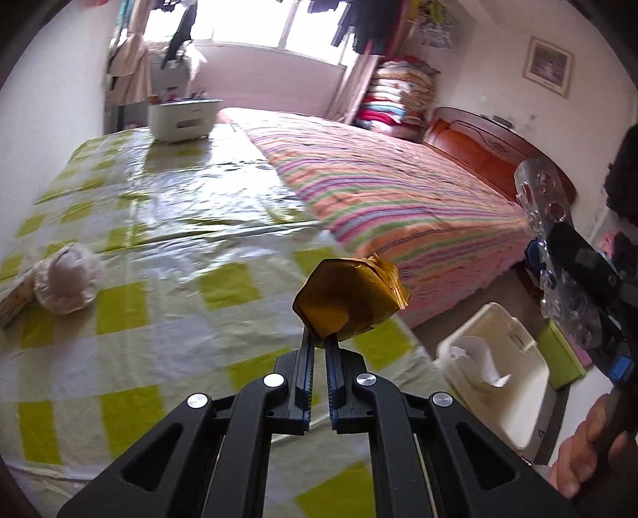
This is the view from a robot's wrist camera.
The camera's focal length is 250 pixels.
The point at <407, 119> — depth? That's 214 cm.
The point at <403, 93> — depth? That's 198 cm.
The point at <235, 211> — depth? That's 33 cm.
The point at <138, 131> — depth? That's 58 cm.
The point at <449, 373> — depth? That's 20 cm.
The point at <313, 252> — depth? That's 30 cm.
